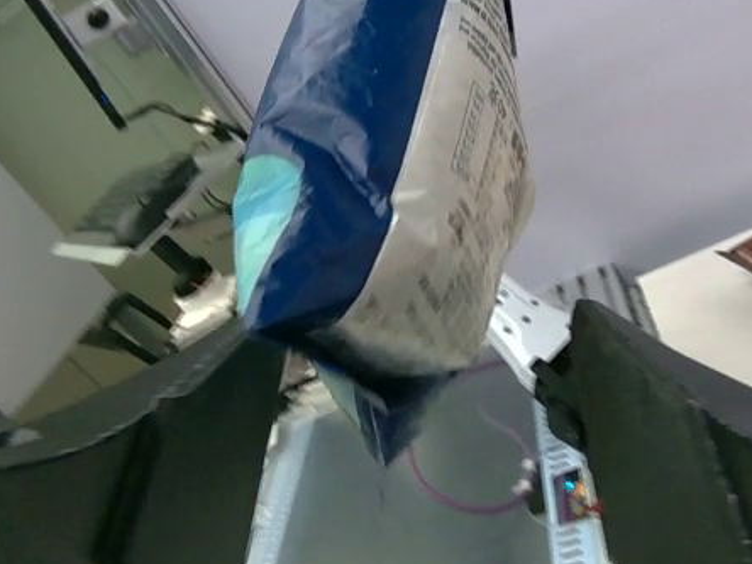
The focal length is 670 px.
How far are the pincers' tips from the bag at pixel (383, 200)?
Answer:
approx. 53 mm
